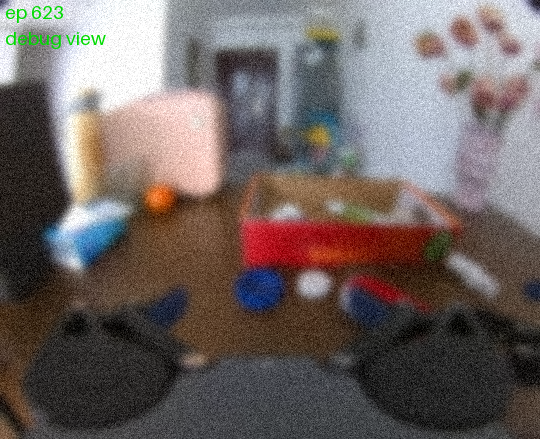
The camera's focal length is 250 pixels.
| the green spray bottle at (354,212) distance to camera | 45.1 cm. |
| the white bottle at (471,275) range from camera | 27.8 cm. |
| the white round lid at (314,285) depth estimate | 29.6 cm. |
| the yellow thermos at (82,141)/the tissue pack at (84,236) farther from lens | The yellow thermos. |
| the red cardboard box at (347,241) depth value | 31.7 cm. |
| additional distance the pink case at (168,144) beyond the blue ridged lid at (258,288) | 21.3 cm. |
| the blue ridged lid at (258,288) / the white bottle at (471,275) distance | 30.9 cm. |
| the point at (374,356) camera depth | 6.2 cm. |
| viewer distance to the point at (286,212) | 41.4 cm. |
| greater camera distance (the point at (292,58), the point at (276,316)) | The point at (292,58). |
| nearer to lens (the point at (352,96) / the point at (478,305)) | The point at (478,305). |
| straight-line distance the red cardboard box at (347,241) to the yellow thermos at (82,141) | 65.1 cm. |
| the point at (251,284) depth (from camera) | 29.6 cm. |
